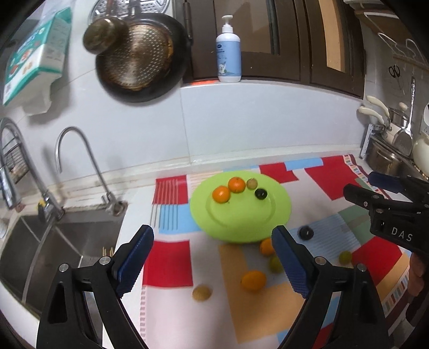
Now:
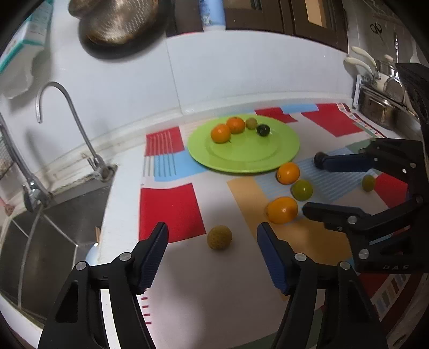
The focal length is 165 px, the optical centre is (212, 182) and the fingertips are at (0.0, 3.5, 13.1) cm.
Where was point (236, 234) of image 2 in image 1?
[215, 294]
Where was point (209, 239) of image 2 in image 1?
[194, 295]
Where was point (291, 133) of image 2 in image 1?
[285, 199]
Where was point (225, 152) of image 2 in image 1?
[222, 215]
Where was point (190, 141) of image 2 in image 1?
[193, 197]
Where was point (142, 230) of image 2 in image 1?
[145, 276]
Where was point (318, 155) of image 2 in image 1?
[303, 229]
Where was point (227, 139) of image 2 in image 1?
[226, 200]
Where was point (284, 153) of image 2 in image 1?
[274, 221]
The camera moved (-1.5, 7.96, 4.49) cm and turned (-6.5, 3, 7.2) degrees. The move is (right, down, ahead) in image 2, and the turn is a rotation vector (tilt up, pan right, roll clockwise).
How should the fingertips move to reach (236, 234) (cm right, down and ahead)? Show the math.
Match in image 1: (215, 294)
Lens distortion: too large to triangulate
Estimated depth ≈ 18.1 cm
Right of the camera ≈ 2.7 cm
Down from the camera ≈ 6.0 cm
Offset = (right, down, depth) - fingertips = (2.7, 6.0, 18.1) - (0.0, 3.5, 13.1) = (2.7, 2.5, 5.0) cm
Would closing now pinch that exact spot? no
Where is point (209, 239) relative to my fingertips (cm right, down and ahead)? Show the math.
Match in image 1: (194, 295)
Lens distortion: too large to triangulate
Estimated depth ≈ 16.2 cm
Right of the camera ≈ -0.3 cm
Down from the camera ≈ 5.9 cm
Offset = (right, down, depth) - fingertips = (-0.3, 5.9, 16.2) - (0.0, 3.5, 13.1) = (-0.3, 2.4, 3.1) cm
Would closing now pinch that exact spot? no
